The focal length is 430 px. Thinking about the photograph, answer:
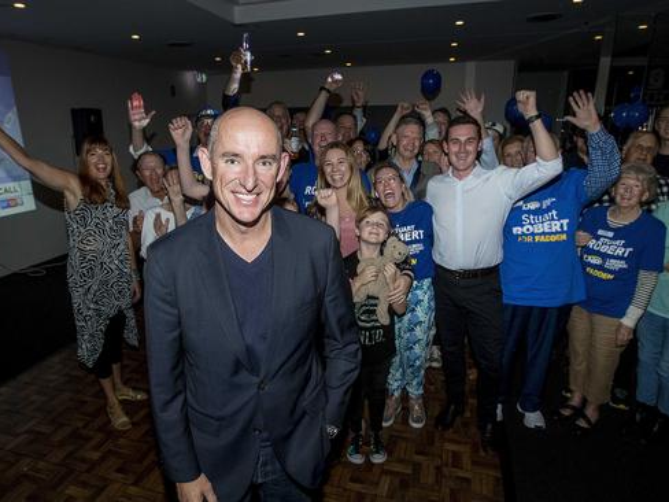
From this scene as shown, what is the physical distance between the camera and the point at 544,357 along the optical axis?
254 centimetres

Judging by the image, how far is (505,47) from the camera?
7.67m

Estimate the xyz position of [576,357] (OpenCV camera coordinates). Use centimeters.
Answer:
(153, 67, 260)

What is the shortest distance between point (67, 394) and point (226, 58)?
6.95 m

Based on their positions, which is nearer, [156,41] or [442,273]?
[442,273]

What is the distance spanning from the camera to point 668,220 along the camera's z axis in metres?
2.31

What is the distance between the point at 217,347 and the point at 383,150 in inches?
150

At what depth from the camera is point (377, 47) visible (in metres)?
7.40

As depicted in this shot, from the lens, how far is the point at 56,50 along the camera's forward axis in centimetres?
693

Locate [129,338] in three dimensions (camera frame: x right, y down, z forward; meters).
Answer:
(-1.38, 0.59, 3.05)

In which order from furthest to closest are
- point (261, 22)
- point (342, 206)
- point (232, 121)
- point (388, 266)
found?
point (261, 22), point (342, 206), point (388, 266), point (232, 121)

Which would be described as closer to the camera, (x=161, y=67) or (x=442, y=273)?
(x=442, y=273)

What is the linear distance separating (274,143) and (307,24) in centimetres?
505

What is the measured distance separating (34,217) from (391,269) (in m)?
6.58

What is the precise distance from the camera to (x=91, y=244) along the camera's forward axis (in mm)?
2696

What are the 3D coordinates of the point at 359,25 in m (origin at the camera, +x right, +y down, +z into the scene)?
(0.35, -3.01, 5.71)

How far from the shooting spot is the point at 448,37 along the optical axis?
658 centimetres

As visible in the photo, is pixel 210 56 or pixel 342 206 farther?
pixel 210 56

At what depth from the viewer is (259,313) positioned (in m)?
1.34

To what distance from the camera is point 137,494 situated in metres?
2.47

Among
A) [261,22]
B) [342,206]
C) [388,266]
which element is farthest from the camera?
[261,22]

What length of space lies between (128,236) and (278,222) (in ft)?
6.17

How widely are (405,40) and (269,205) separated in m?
6.42
